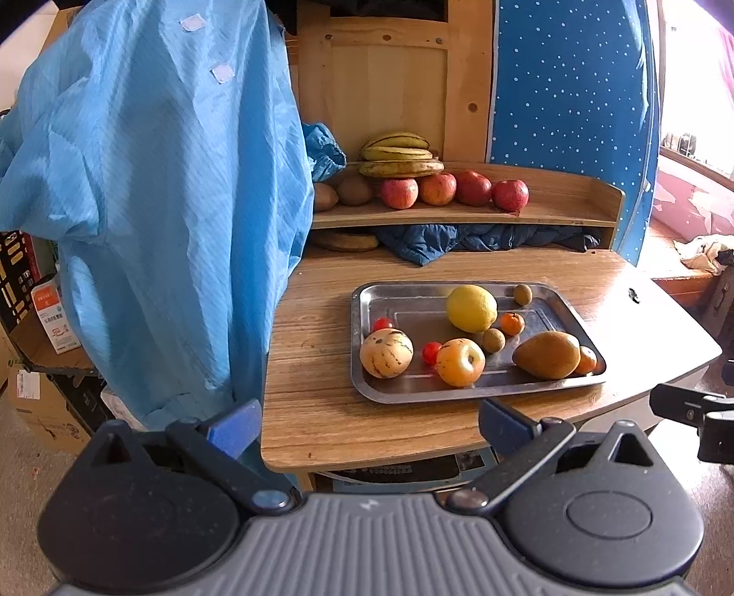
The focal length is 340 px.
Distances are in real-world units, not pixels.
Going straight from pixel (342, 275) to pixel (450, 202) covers 25.3 cm.
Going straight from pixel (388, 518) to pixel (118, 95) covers 37.6 cm.
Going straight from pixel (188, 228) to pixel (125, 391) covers 27.5 cm.
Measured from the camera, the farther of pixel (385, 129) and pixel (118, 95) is pixel (385, 129).
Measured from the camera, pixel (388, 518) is 5.5 cm away.
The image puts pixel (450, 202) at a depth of 58.8 cm.
